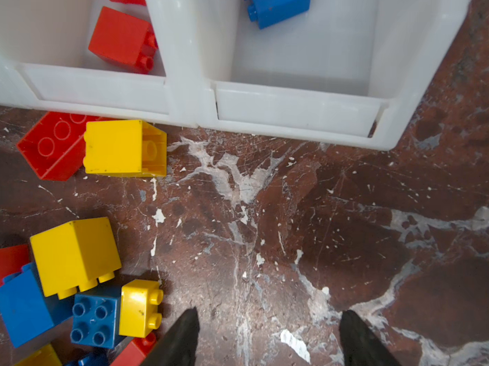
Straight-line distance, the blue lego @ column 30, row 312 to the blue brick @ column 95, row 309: 3.9 centimeters.
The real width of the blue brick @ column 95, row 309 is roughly 3.0 centimeters.
